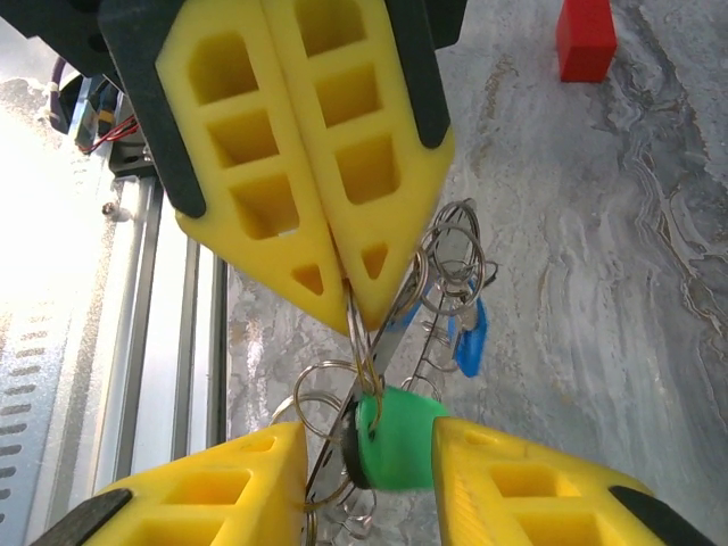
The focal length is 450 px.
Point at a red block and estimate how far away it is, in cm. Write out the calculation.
Position in the image: (585, 29)
Endpoints: (556, 41), (615, 41)
Apparent size = 615 − 556 = 59 px
Real size ≈ 4.3 cm
Distance from the camera = focal length × real size ÷ apparent size = 450 × 4.3 ÷ 59 = 32.8 cm
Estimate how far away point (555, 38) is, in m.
0.346
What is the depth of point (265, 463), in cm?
7.3
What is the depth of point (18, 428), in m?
0.239
